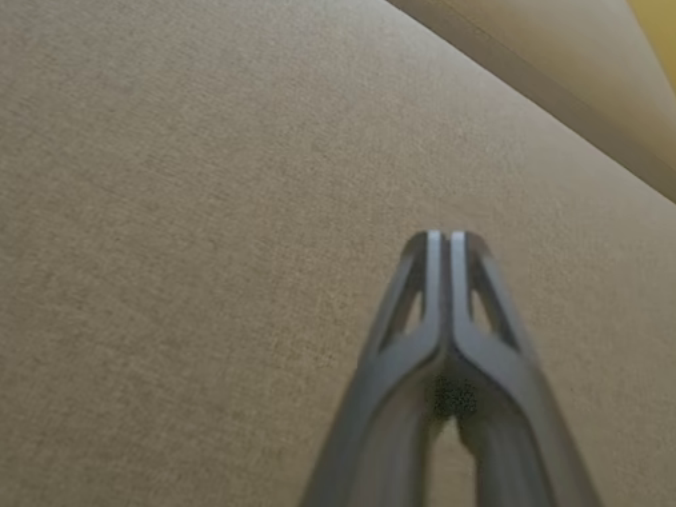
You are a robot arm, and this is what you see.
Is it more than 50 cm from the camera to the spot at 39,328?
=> No
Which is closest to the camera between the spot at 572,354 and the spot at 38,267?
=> The spot at 38,267
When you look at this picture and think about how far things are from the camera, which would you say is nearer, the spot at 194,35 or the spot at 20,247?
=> The spot at 20,247
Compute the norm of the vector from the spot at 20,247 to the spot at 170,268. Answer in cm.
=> 4.1 cm
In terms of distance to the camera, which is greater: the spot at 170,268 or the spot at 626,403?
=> The spot at 626,403
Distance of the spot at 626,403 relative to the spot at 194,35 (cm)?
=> 25.4 cm
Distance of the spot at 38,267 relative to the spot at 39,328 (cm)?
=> 1.8 cm
